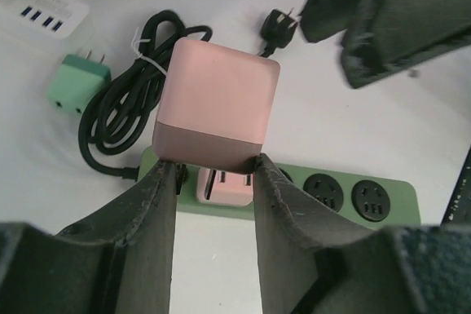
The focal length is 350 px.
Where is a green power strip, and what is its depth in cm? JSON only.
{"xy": [404, 212], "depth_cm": 31.0}
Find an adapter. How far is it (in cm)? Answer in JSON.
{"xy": [224, 187], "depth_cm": 23.4}
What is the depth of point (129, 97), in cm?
29.9
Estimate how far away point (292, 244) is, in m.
0.07
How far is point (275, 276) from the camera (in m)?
0.09
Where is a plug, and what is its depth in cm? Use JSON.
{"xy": [82, 75], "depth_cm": 30.3}
